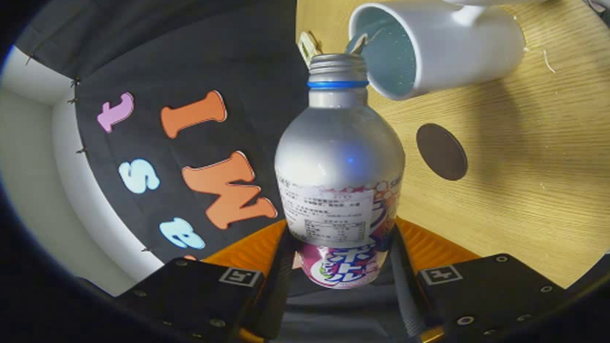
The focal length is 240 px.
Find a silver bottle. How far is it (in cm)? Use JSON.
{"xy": [338, 154], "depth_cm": 9.0}
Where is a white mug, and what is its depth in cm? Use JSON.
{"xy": [443, 44], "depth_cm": 8.8}
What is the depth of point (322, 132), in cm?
9.4
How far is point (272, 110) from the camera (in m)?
0.697
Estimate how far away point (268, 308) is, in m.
0.064
